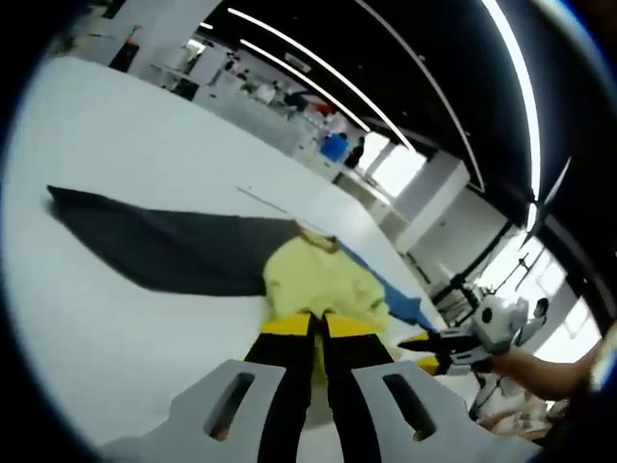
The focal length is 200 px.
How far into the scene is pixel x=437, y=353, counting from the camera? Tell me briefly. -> I'd say 0.23 m.
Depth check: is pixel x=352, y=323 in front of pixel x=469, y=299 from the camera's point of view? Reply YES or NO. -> YES
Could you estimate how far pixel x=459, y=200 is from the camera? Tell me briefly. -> 4.24 m, roughly.
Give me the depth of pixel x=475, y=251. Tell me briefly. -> Roughly 3.51 m from the viewpoint.
